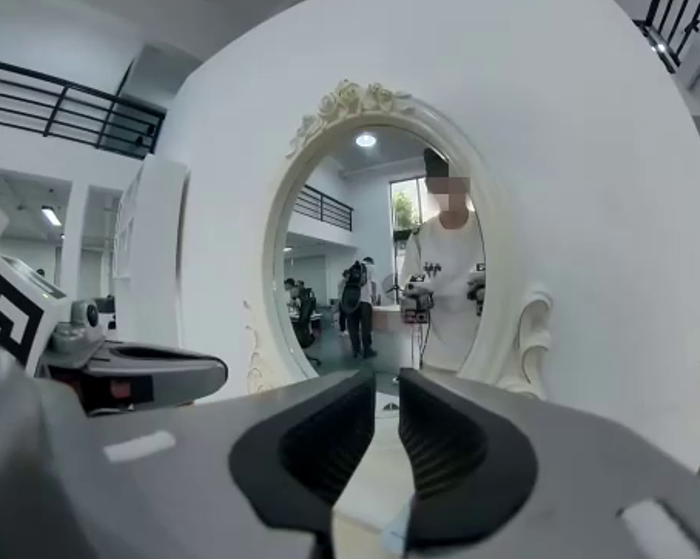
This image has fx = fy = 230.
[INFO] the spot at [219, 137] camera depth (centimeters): 85.6
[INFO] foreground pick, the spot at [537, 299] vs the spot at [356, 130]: spot at [537, 299]
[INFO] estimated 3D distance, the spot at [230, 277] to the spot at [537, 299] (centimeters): 79.2
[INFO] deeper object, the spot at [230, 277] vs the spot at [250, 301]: spot at [230, 277]
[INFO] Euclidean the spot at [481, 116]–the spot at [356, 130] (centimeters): 24.0
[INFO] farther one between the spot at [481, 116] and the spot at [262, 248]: spot at [262, 248]
